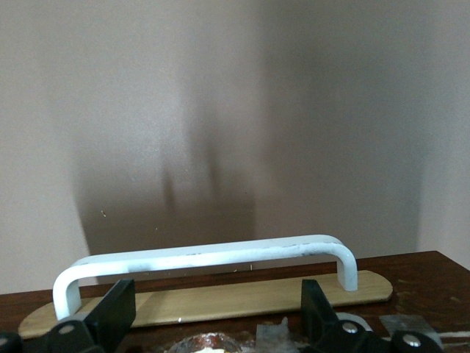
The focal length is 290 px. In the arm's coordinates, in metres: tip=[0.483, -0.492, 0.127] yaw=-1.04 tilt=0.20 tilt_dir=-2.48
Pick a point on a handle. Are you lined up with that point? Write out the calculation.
Handle: pixel (206, 257)
Spot straight below the gripper: (223, 203)
Offset right in the picture: about -0.006 m
Offset up in the picture: about 0.022 m (measured parallel to the ground, though from here the point appears below the landing spot)
Picture right, in the arm's axes = (cos(yaw), sin(yaw)) = (cos(-1.04), sin(-1.04)) = (0.506, -0.862)
Picture up, in the arm's axes = (-sin(yaw), cos(yaw)) = (0.862, 0.506)
Move = offset right * picture right + offset up * picture up = -0.006 * (0.506, -0.862) + 0.022 * (0.862, 0.506) = (0.016, 0.016) m
New position = tip + move = (0.483, -0.492) + (0.016, 0.016) = (0.499, -0.476) m
Distance to move = sqrt(0.016^2 + 0.016^2) = 0.023 m
Lined up (within 0.02 m)? 0.023 >= 0.02, so no
